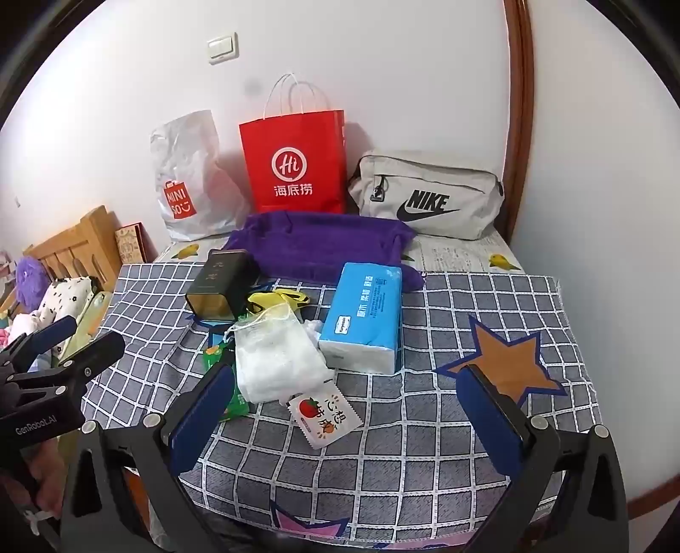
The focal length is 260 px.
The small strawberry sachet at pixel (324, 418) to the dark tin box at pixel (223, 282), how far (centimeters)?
Around 25.0 centimetres.
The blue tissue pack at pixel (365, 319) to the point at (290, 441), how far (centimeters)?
Around 16.6 centimetres.
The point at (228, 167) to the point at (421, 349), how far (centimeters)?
Around 70.2 centimetres.
